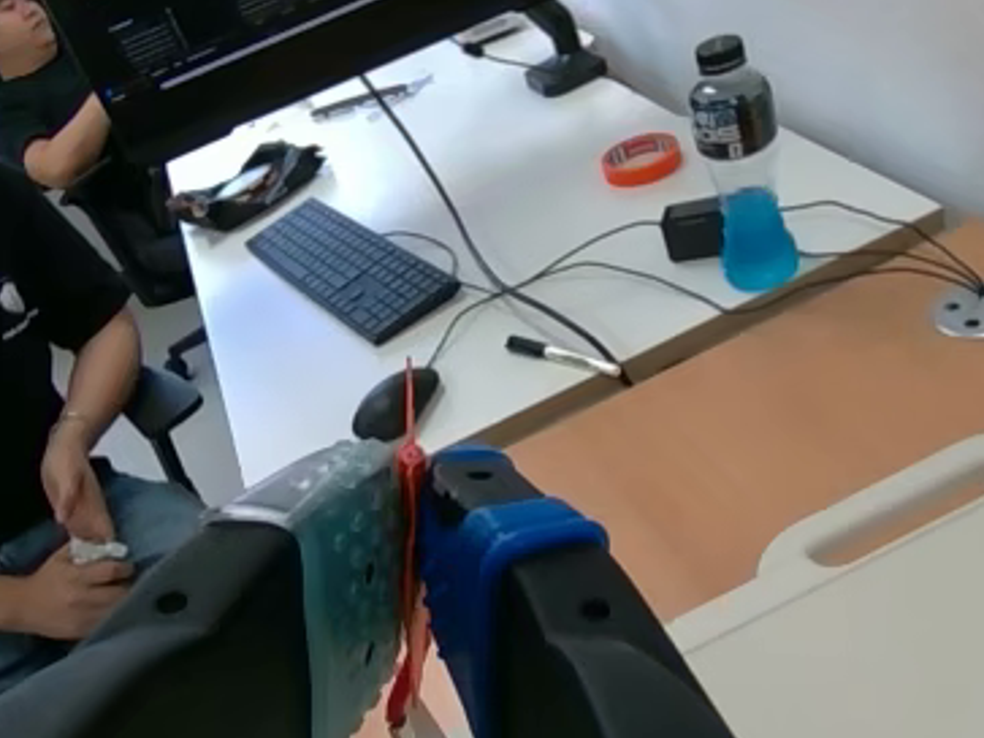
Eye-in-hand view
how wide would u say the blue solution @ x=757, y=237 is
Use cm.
Around 6.1 cm.
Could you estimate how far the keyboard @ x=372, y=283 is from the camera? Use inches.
Around 46.5 in.
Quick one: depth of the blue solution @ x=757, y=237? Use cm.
Around 95.1 cm.
